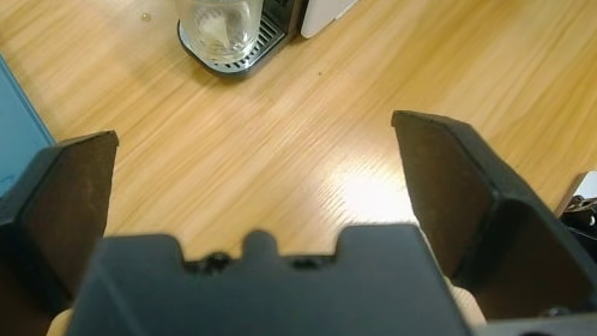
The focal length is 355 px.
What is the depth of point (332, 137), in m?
0.33
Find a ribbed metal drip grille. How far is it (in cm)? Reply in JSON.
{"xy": [269, 34], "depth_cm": 32.4}
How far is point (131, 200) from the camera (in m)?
0.30
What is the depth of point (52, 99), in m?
0.33
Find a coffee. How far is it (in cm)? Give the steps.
Pixel: (216, 30)
Edges: (197, 34), (257, 30)
Apparent span = sqrt((257 - 197)^2 + (34 - 30)^2) = 60 px
True span ≈ 4.9 cm
Distance from the camera = focal length * true span / apparent span = 355 * 4.9 / 60 = 29.0 cm
